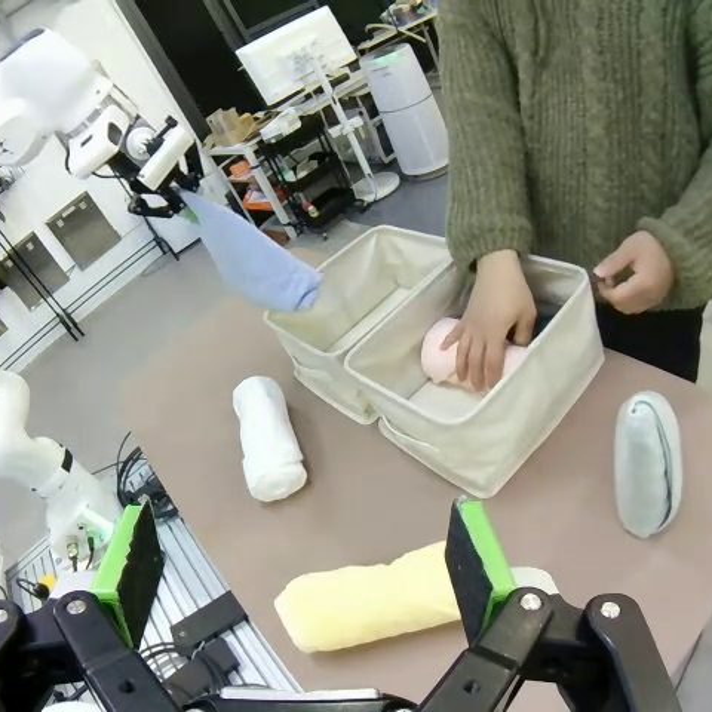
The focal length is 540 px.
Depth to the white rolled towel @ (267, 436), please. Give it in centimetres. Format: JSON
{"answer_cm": 76.3}

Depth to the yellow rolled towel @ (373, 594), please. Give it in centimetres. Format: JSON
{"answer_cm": 50.9}

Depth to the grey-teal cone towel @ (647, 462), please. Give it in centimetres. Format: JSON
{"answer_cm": 40.2}

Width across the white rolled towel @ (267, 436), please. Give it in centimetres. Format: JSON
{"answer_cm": 7.8}

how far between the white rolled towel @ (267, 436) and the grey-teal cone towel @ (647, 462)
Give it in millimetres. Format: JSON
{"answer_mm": 503}

